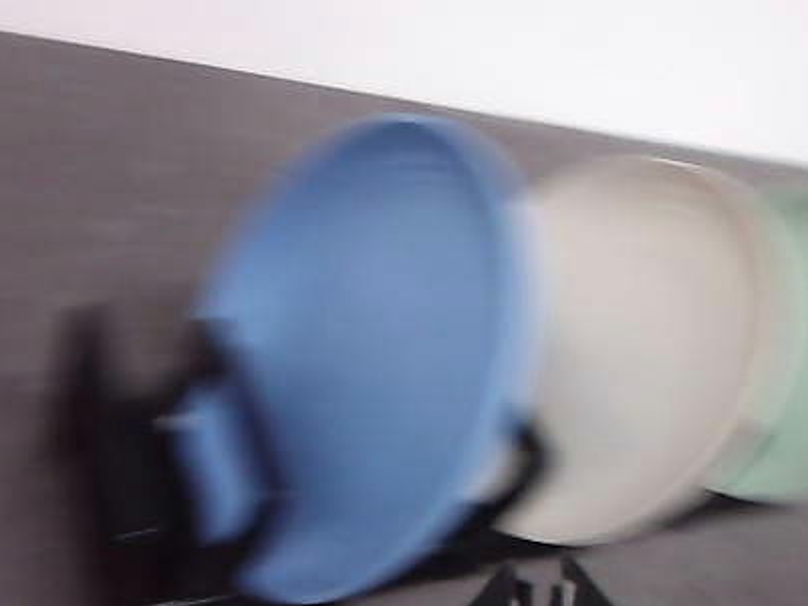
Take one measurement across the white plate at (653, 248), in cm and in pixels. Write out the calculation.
Real span ≈ 19.4 cm
Edges: (630, 533), (662, 160)
Span in pixels = √((662 - 630)² + (533 - 160)²) = 374 px
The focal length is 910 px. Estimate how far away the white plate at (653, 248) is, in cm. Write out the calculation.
Depth = focal length · real span / span in pixels = 910 · 19.4 / 374 = 47.2 cm
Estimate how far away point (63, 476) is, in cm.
40.5
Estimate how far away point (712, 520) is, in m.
0.56
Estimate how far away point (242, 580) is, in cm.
36.9
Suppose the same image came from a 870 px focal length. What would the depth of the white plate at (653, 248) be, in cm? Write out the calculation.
Depth = focal length · real span / span in pixels = 870 · 19.4 / 374 = 45.1 cm
